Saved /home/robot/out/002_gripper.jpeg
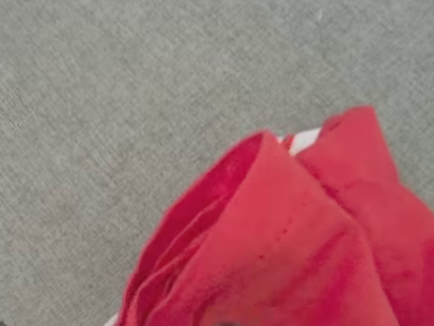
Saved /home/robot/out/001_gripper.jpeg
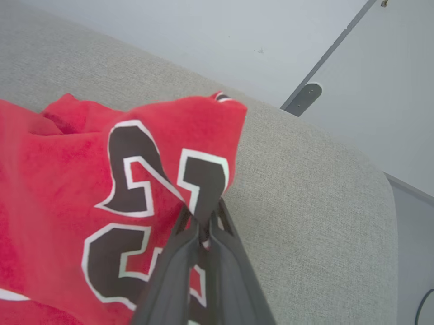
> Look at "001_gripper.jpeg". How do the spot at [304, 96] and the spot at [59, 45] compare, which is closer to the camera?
The spot at [59, 45].
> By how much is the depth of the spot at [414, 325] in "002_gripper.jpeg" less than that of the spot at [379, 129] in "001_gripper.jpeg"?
48.9 centimeters.
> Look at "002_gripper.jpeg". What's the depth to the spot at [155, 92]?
19.7 centimeters.
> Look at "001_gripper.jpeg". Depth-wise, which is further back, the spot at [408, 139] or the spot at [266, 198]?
The spot at [408, 139].
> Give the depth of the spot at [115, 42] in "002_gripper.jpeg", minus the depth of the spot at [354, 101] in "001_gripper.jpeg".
-37.4 centimeters.
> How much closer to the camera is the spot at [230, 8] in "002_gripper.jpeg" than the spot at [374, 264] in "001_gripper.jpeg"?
4.8 centimeters.
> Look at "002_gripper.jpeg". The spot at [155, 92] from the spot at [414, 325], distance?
11.4 centimeters.
